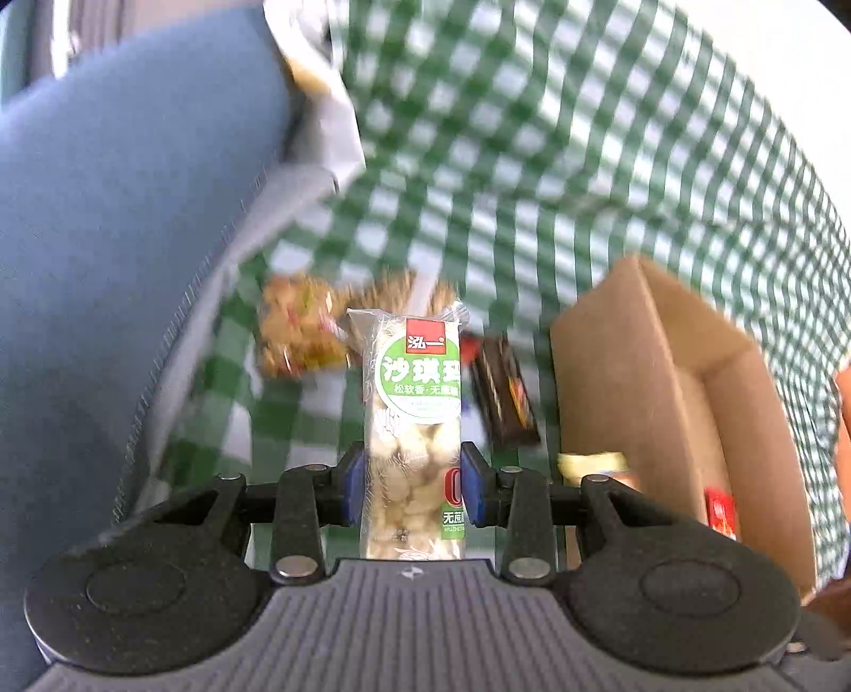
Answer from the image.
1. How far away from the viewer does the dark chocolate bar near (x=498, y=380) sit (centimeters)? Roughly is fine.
Roughly 34 cm
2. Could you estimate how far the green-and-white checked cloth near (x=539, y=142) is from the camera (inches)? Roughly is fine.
Roughly 17 in
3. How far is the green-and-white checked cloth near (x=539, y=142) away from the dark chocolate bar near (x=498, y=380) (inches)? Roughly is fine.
Roughly 13 in
